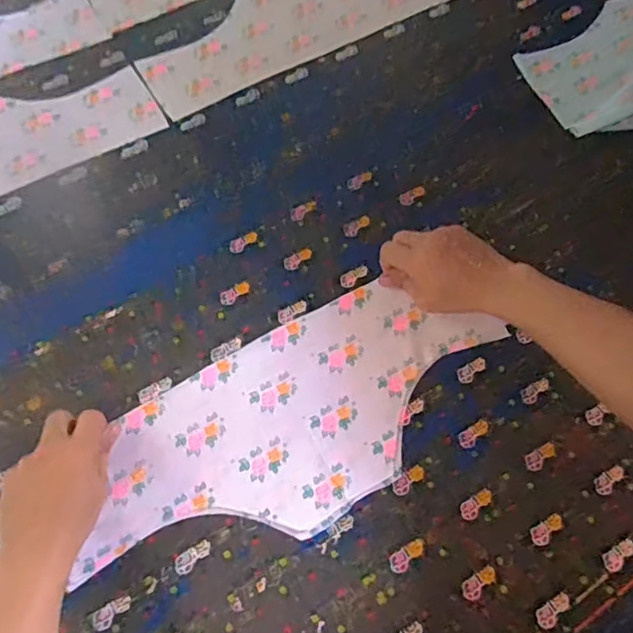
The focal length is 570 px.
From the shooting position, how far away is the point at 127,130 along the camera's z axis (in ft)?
2.28

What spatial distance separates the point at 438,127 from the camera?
0.70m

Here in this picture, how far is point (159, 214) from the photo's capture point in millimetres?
643

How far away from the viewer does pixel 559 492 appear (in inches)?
19.52

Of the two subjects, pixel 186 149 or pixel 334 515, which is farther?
pixel 186 149

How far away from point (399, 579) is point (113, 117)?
0.61 meters

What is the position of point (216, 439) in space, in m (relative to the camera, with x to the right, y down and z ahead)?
(-0.090, 0.113, 0.528)

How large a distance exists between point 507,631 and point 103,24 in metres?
0.85

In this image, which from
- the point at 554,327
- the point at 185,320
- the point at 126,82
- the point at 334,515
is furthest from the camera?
the point at 126,82

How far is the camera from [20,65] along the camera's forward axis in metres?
0.75

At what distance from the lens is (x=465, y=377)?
54.6cm

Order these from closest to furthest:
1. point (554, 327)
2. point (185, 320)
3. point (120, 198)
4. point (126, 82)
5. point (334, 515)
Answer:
point (554, 327), point (334, 515), point (185, 320), point (120, 198), point (126, 82)

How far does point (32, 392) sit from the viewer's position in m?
0.56

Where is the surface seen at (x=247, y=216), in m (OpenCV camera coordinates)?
(-0.076, -0.113, 0.640)

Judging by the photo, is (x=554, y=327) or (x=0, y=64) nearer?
(x=554, y=327)

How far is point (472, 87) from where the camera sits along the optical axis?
28.28 inches

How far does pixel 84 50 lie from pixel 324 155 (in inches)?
14.04

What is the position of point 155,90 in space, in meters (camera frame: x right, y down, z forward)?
(-0.200, -0.284, 0.722)

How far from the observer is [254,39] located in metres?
0.76

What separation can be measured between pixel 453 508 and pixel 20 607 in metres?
0.34

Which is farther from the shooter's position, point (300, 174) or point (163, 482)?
point (300, 174)

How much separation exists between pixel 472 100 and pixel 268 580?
600 mm

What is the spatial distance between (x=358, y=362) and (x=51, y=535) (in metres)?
0.29
